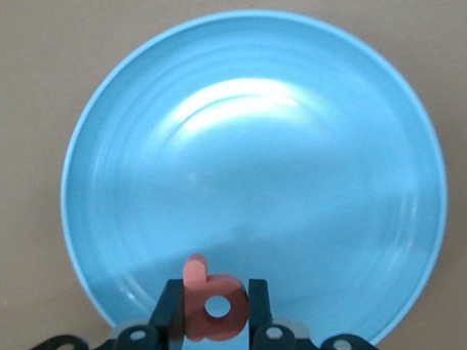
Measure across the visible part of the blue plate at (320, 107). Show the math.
True size ≈ 19.4 cm
Opposite edges: (64, 163), (445, 187)
Size in pixels = √((445 − 64)² + (187 − 163)²) = 382 px
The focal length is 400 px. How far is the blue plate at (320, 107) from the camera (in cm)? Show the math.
Depth = focal length × true size / size in pixels = 400 × 19.4 / 382 = 20.3 cm
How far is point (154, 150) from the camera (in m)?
0.219
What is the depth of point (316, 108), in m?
0.217
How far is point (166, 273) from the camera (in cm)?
22.6
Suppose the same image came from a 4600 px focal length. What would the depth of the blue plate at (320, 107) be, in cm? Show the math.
Depth = focal length × true size / size in pixels = 4600 × 19.4 / 382 = 233.6 cm
